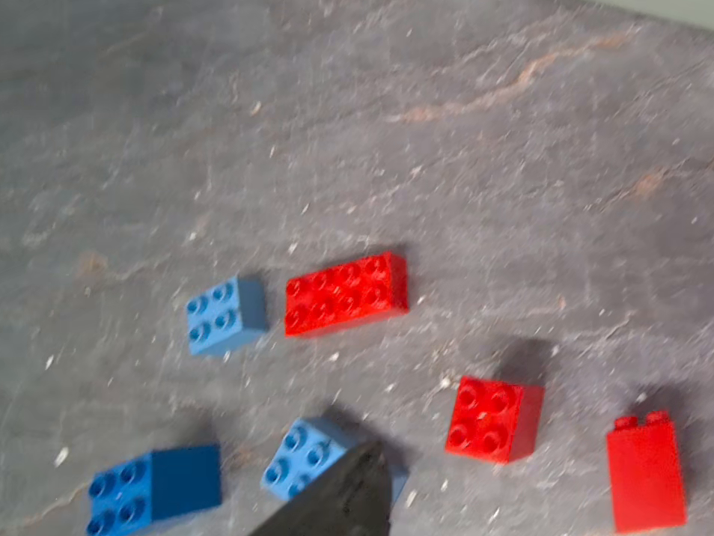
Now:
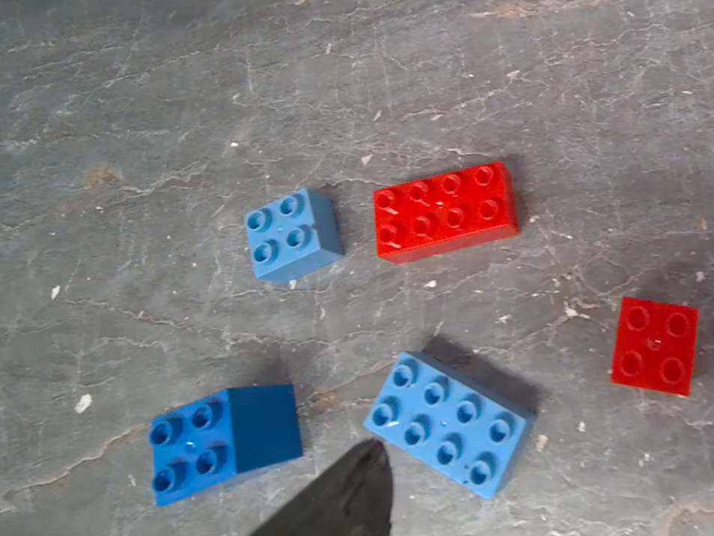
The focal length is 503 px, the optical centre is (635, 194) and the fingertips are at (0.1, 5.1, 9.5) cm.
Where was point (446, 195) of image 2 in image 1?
[341, 283]
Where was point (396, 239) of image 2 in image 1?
[300, 321]
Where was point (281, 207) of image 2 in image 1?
[214, 294]
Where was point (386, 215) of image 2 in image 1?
[293, 300]
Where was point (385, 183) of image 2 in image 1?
[302, 269]
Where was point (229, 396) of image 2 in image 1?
[151, 457]
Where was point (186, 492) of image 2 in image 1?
out of view
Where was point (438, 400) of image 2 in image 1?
[317, 461]
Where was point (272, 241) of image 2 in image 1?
[205, 323]
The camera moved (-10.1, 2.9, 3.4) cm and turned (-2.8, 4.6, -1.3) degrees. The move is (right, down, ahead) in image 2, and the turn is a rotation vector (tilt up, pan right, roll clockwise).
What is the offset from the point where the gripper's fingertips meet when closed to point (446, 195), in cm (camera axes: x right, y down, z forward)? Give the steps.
In image 1: (341, 283)
Lens distortion: small
Without the rotation = (341, 283) rotated by (2.8, -4.6, 1.3) degrees = (285, 254)
Shift in x = 285 - 446 = -161 px
Pixels from centre = 285 - 635 = -350 px
Depth = (focal length × move right - pixels from centre × move ahead) / shift = (503 × (-10.1) - (-350) × 3.4) / (-161) = (-5080.3 - (-1190)) / (-161) = -3890.3 / (-161) = 24.2 cm
Right of the camera = (x - centre x) × depth / focal length = (446 - 635) × 24.2 / 503 = -9.1 cm
Down from the camera = (y - centre y) × depth / focal length = (195 - 194) × 24.2 / 503 = 0.0 cm
From the fingertips = (right, down, depth) - fingertips = (-9.1, 0.0, 24.2) - (0.1, 5.1, 9.5) = (-9.2, -5.1, 14.7) cm
If I closed now, would that point be between the fingertips? no
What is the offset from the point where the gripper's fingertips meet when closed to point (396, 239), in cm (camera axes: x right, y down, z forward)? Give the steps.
In image 1: (300, 321)
Lens distortion: small
Without the rotation = (300, 321) rotated by (2.8, -4.6, 1.3) degrees = (240, 293)
Shift in x = 240 - 396 = -156 px
Pixels from centre = 240 - 635 = -395 px
Depth = (focal length × move right - pixels from centre × move ahead) / shift = (503 × (-10.1) - (-395) × 3.4) / (-156) = (-5080.3 - (-1343)) / (-156) = -3737.3 / (-156) = 24.0 cm
Right of the camera = (x - centre x) × depth / focal length = (396 - 635) × 24.0 / 503 = -11.4 cm
Down from the camera = (y - centre y) × depth / focal length = (239 - 194) × 24.0 / 503 = 2.1 cm
From the fingertips = (right, down, depth) - fingertips = (-11.4, 2.1, 24.0) - (0.1, 5.1, 9.5) = (-11.5, -3.0, 14.5) cm
If I closed now, would that point be between the fingertips? no
